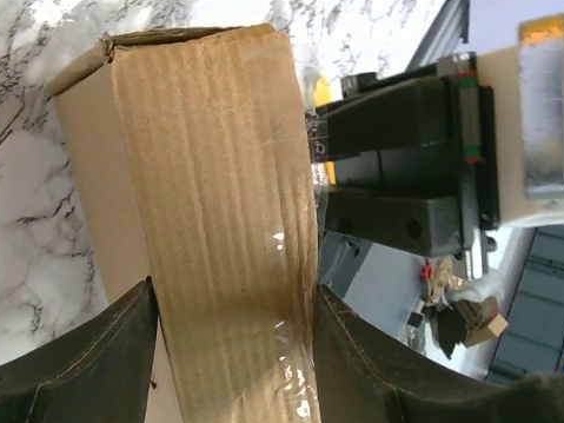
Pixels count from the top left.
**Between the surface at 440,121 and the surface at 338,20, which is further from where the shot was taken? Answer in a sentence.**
Of the surface at 338,20 and the surface at 440,121, the one sitting further away is the surface at 338,20.

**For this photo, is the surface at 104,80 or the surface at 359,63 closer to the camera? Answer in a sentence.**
Between the surface at 104,80 and the surface at 359,63, the one closer to the camera is the surface at 104,80.

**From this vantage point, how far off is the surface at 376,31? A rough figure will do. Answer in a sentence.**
From the lens, the surface at 376,31 is about 47 centimetres away.

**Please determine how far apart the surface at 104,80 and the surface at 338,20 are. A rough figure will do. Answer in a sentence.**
Between the surface at 104,80 and the surface at 338,20, the distance is 32 centimetres.

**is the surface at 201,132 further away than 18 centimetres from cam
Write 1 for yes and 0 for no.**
0

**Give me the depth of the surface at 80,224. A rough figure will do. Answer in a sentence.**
In this image, the depth of the surface at 80,224 is roughly 23 centimetres.

